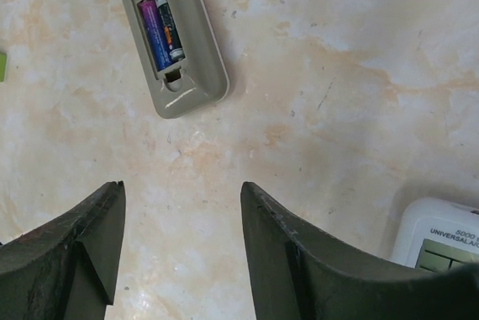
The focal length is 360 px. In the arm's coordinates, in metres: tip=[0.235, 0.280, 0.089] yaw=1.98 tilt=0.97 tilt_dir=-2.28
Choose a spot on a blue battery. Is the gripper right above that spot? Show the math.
Blue battery: pixel (149, 8)
Going straight down, the gripper lands at: (251, 170)
Error right in the picture ≈ -0.055 m
Error up in the picture ≈ 0.096 m
Picture right, in the arm's axes = (cos(yaw), sin(yaw)) = (cos(1.98), sin(1.98)) = (-0.398, 0.917)
Picture up, in the arm's axes = (-sin(yaw), cos(yaw)) = (-0.917, -0.398)
Move = error right × picture right + error up × picture up = -0.055 × (-0.398, 0.917) + 0.096 × (-0.917, -0.398) = (-0.066, -0.089) m
Goal = tip + move = (0.235, 0.280) + (-0.066, -0.089) = (0.169, 0.191) m
Distance to move = √((-0.066)² + (-0.089)²) = 0.111 m
Lined up (within 0.02 m)? 0.111 ≥ 0.02, so no
